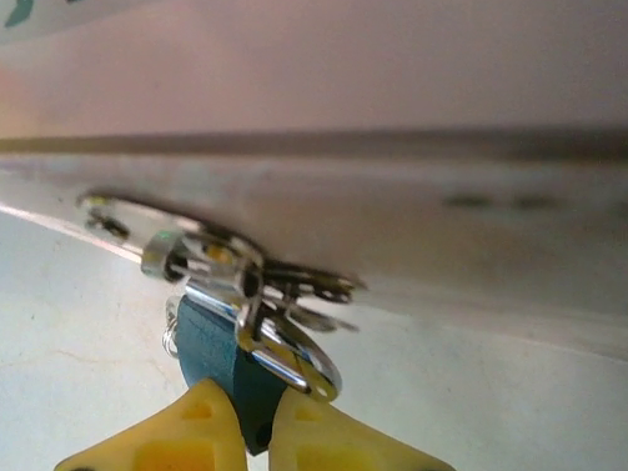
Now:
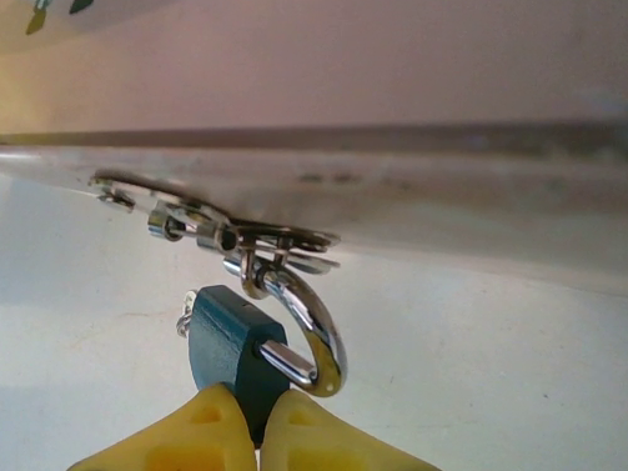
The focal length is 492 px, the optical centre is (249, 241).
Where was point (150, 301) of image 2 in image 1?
[85, 344]
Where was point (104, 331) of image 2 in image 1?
[32, 362]
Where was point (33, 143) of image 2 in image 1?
moved
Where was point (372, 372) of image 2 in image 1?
out of view
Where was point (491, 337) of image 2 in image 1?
out of view
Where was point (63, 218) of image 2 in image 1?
[11, 225]
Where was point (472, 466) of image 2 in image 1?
out of view
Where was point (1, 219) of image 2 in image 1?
out of view
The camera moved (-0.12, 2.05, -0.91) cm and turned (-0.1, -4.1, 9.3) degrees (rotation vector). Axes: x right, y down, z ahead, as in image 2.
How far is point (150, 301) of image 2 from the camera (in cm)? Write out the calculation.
In image 1: (85, 344)
Lens distortion: small
With the camera's turn undone = (85, 344) rotated by (0.1, 4.1, -9.3) degrees = (141, 363)
Disparity in y = 363 - 301 = 62 px
Pixels from centre = 363 - 241 = 122 px
Depth = (focal length * move down - pixels from centre * move ahead) / disparity = (492 * 2.05 - 122 * (-0.91)) / 62 = (1008.6 - (-111.02)) / 62 = 1119.62 / 62 = 18.1 cm
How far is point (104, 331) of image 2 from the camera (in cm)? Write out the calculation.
In image 1: (32, 362)
Lens distortion: small
With the camera's turn undone = (32, 362) rotated by (0.1, 4.1, -9.3) degrees = (94, 388)
Disparity in y = 388 - 331 = 57 px
Pixels from centre = 388 - 241 = 147 px
Depth = (focal length * move down - pixels from centre * move ahead) / disparity = (492 * 2.05 - 147 * (-0.91)) / 57 = (1008.6 - (-133.77)) / 57 = 1142.37 / 57 = 20.0 cm
